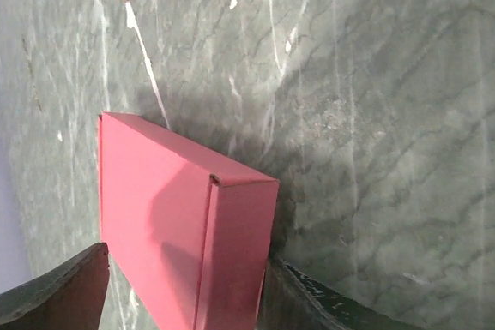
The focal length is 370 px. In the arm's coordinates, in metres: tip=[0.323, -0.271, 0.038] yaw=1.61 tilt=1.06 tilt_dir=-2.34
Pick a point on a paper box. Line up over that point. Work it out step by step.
Paper box: at (186, 201)
Where the gripper would land: (184, 251)
Error right in the image ≈ 0.014 m
Error up in the image ≈ 0.023 m
Image right, in the arm's axes = (cos(yaw), sin(yaw)) = (cos(1.61), sin(1.61)) = (-0.039, 0.999)
Image up, in the arm's axes = (-sin(yaw), cos(yaw)) = (-0.999, -0.039)
Move = error right × image right + error up × image up = 0.014 × (-0.039, 0.999) + 0.023 × (-0.999, -0.039) = (-0.024, 0.013) m
Goal = tip + move = (0.323, -0.271) + (-0.024, 0.013) = (0.299, -0.258) m
Length of the move = √((-0.024)² + 0.013²) = 0.027 m
Lined up before moving (within 0.02 m)? 0.027 ≥ 0.02, so no
